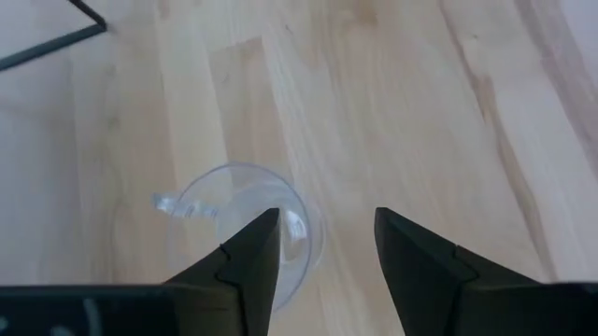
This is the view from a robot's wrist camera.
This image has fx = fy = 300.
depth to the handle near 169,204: 24.2 cm
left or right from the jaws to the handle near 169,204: left
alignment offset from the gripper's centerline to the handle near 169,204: left by 11.6 cm; down by 5.3 cm
